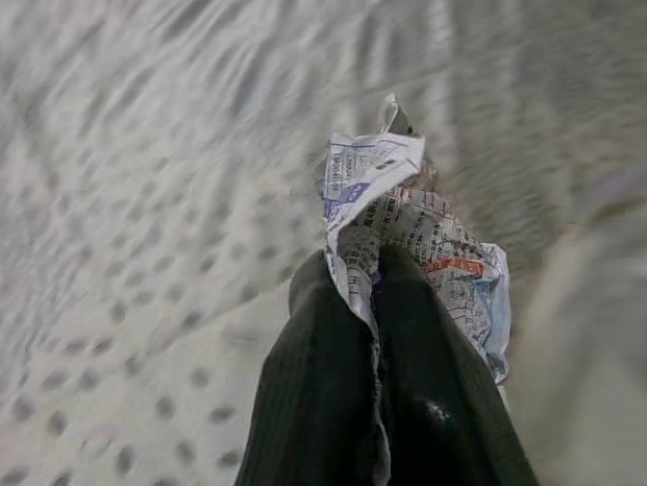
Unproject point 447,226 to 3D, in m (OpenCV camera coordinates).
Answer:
(0.031, -0.004, 0.104)

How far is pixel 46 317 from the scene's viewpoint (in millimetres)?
179

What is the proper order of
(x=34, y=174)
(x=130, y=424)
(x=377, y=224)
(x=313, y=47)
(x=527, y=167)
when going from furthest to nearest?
(x=313, y=47) → (x=527, y=167) → (x=34, y=174) → (x=130, y=424) → (x=377, y=224)

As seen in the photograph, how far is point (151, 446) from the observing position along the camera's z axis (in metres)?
0.15

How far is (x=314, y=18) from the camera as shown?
33.6cm

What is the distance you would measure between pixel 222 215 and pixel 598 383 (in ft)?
0.58

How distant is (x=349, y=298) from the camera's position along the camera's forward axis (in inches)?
2.60

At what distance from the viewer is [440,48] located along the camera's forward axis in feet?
1.09

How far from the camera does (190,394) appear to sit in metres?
0.17

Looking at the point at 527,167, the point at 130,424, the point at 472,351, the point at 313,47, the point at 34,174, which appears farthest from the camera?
the point at 313,47

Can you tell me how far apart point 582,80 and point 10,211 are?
397 millimetres

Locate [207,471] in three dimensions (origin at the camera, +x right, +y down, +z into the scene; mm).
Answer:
(-41, 81, 151)

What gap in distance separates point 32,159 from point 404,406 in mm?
246

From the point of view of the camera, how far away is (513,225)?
23.5 cm

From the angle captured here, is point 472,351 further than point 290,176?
No

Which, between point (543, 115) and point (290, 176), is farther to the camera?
point (543, 115)

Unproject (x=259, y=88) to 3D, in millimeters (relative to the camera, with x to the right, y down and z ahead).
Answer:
(-42, -102, 279)

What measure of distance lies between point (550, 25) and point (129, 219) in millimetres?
392

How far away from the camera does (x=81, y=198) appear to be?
0.21m

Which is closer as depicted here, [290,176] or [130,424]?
[130,424]

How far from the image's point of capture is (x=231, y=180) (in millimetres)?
230

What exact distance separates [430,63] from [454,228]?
255 mm
